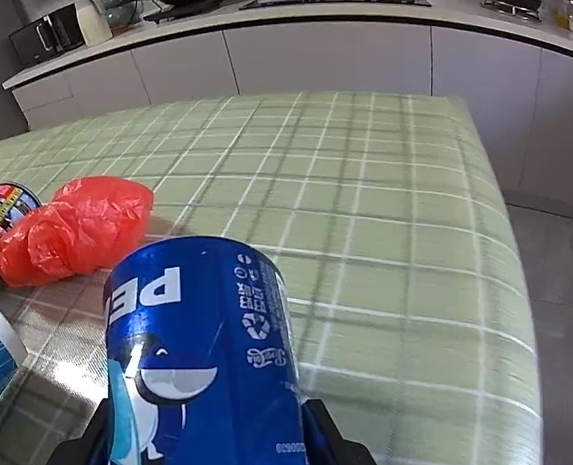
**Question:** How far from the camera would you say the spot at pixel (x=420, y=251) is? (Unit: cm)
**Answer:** About 20.2 cm

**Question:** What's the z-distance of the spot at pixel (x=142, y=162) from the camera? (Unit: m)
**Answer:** About 0.317 m

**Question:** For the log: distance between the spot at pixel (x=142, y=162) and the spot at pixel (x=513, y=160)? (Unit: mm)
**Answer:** About 1551 mm

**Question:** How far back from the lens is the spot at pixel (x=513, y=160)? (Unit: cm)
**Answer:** About 139.9 cm

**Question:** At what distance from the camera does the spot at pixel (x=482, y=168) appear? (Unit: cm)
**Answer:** About 27.0 cm

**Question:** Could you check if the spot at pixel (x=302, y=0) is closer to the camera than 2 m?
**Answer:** Yes

